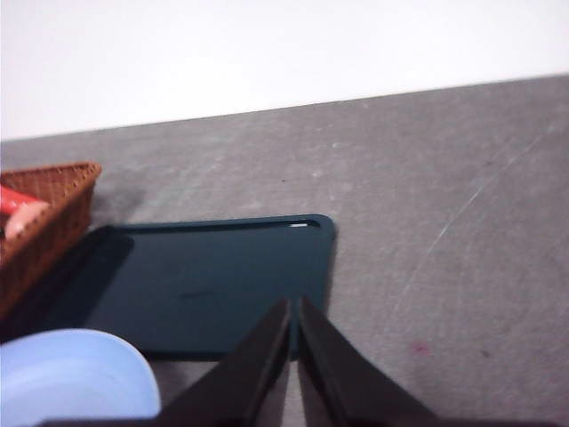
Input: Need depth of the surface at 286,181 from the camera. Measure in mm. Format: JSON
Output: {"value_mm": 481}
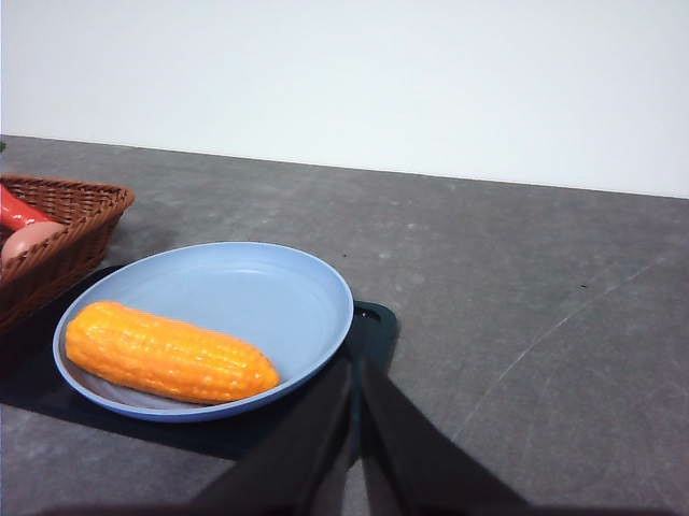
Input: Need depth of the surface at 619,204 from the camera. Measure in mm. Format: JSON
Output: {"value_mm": 647}
